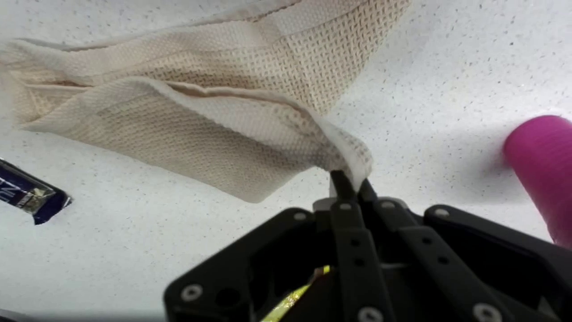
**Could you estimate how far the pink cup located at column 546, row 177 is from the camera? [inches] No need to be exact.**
That's 10 in.

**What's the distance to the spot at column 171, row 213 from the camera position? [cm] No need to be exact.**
It's 36 cm away.

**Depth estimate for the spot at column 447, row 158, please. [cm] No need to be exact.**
The spot at column 447, row 158 sits about 32 cm away.

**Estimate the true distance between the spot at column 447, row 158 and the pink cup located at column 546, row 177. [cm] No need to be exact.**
I get 8 cm.

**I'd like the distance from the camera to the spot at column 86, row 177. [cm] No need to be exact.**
Maybe 33 cm.

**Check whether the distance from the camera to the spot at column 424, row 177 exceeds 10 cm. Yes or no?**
Yes

